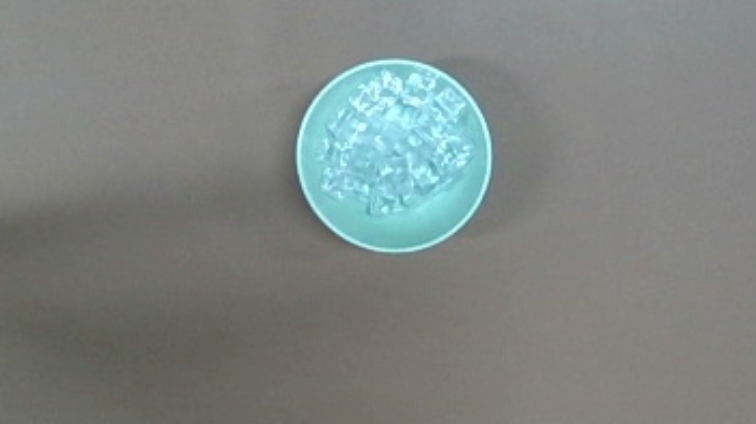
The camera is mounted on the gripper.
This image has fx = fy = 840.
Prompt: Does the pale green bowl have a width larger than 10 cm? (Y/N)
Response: Y

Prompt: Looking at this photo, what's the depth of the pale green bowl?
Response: 59.5 cm

